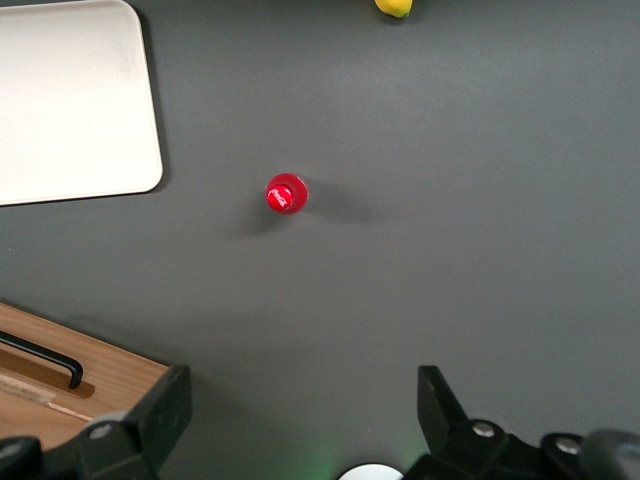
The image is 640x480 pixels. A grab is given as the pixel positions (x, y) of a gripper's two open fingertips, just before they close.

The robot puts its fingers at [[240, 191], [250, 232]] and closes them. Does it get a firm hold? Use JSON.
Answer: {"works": false, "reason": "misses"}

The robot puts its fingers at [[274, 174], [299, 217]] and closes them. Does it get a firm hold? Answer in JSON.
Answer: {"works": true}

